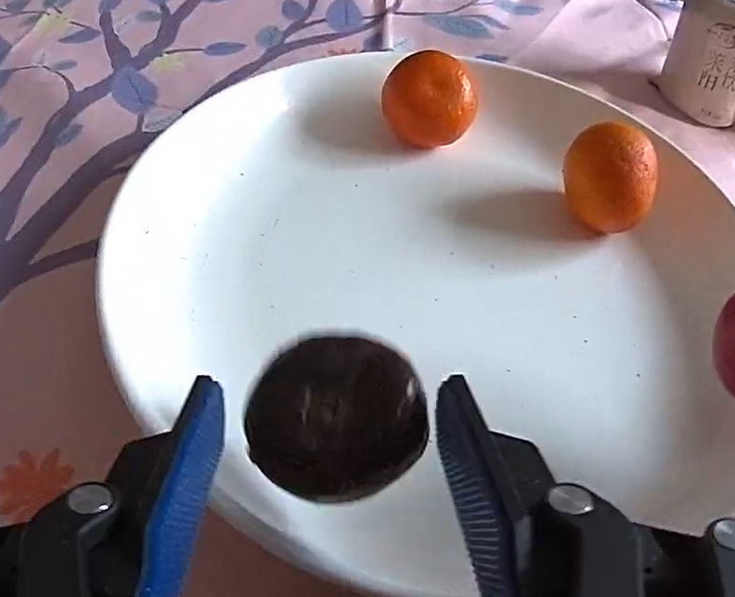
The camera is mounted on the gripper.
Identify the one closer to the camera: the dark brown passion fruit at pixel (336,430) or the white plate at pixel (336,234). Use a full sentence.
Depth-wise, of the dark brown passion fruit at pixel (336,430) and the white plate at pixel (336,234), the nearer is the dark brown passion fruit.
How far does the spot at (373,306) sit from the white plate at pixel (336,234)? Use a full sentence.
The Euclidean distance from the white plate at pixel (336,234) to the spot at (373,306) measures 1.5 inches.
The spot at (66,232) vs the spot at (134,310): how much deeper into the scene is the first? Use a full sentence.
The front-to-back separation from the spot at (134,310) back to the spot at (66,232) is 2.1 inches.
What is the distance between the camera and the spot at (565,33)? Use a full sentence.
Relative to the camera, the spot at (565,33) sits at a depth of 15.1 inches.
